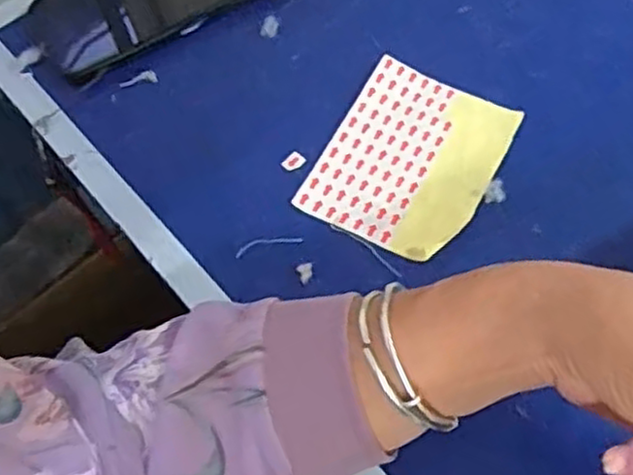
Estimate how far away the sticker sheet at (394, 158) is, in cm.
44.5
